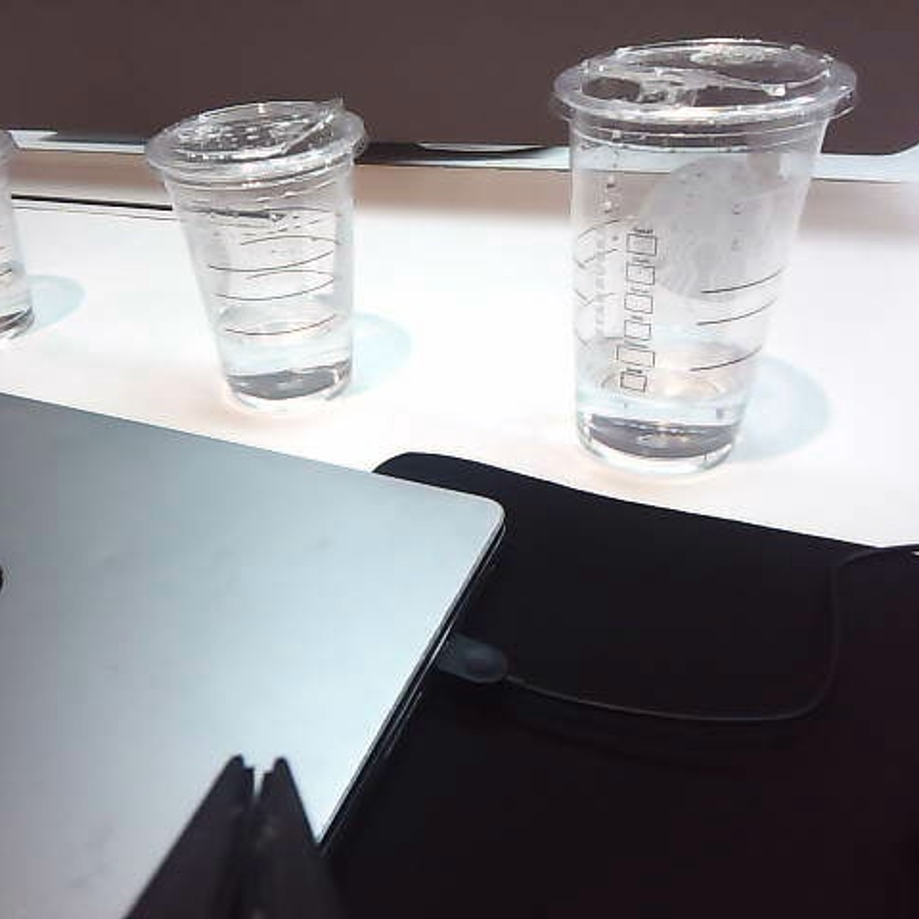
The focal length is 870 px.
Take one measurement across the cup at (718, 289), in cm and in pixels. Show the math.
Actual size ≈ 15.7 cm
Opposite edges: (701, 41), (730, 450)
Size in pixels = √((730 − 701)² + (450 − 41)²) = 410 px
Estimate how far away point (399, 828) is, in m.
0.226
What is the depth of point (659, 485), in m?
0.353
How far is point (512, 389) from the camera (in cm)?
42.5
